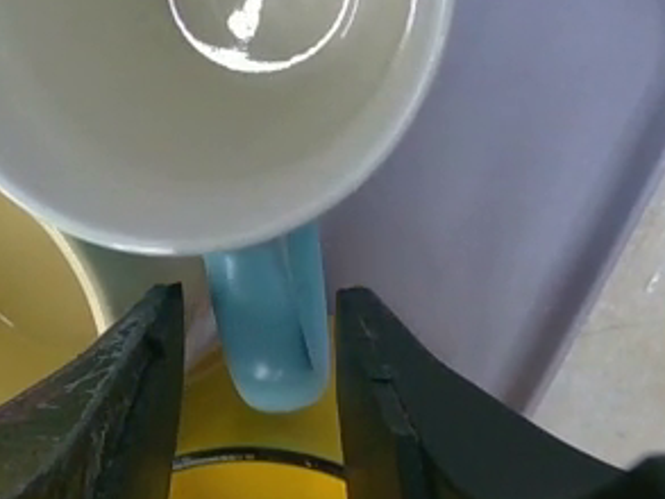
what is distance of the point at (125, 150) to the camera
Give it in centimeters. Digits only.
14.9
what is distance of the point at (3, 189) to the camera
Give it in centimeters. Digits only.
12.9
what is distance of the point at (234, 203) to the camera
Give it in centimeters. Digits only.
13.8
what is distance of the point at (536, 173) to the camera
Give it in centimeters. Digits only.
22.9
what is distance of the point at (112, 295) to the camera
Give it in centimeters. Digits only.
14.4
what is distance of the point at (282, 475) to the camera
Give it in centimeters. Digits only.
23.3
